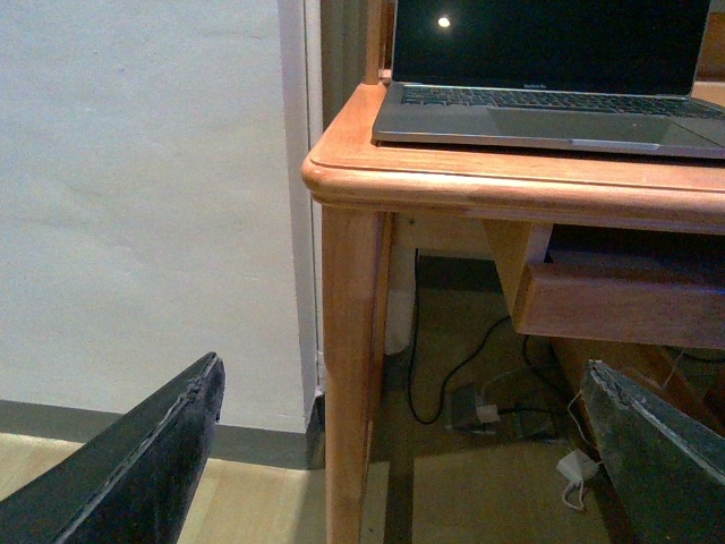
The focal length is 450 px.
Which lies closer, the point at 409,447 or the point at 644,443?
the point at 644,443

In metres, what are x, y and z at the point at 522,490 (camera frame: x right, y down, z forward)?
(0.338, 0.445, 0.943)

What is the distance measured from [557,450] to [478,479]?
0.219 meters

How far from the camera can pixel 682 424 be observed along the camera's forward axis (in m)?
0.077

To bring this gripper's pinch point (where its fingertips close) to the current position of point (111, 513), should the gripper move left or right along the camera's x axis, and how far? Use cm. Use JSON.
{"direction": "left", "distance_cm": 4.4}

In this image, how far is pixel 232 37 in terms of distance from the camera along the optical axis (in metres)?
0.523

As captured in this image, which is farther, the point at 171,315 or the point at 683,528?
the point at 171,315

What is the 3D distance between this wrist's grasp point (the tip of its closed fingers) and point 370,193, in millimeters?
188

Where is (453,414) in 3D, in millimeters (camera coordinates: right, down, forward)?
(226, 335, 1113)

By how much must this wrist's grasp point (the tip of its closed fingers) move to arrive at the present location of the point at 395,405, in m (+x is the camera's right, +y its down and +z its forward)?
(0.077, 0.297, 1.034)

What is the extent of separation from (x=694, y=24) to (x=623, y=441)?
0.559 meters

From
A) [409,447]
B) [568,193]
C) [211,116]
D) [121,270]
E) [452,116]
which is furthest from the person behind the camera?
[409,447]

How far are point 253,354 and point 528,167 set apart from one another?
24.27 inches

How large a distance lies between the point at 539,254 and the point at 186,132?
48.0 cm

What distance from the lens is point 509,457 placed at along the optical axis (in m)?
1.017

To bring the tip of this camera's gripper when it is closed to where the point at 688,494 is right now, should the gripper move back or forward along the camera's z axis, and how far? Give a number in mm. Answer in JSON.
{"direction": "back", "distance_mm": 29}

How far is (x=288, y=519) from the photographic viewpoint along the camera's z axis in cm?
86.9

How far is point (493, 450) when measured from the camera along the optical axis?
1.031 metres

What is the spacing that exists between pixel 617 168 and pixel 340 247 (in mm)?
186

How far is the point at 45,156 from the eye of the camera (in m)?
0.620

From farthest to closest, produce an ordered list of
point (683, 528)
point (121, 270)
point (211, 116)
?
point (121, 270)
point (211, 116)
point (683, 528)

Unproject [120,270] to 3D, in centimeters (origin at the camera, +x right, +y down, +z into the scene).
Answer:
(-38.3, -1.3, 71.3)

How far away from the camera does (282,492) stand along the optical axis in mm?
916

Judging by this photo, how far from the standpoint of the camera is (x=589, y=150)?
0.300 metres

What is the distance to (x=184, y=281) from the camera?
2.343 feet

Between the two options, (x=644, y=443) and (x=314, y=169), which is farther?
(x=314, y=169)

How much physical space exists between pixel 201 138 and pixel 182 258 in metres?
0.195
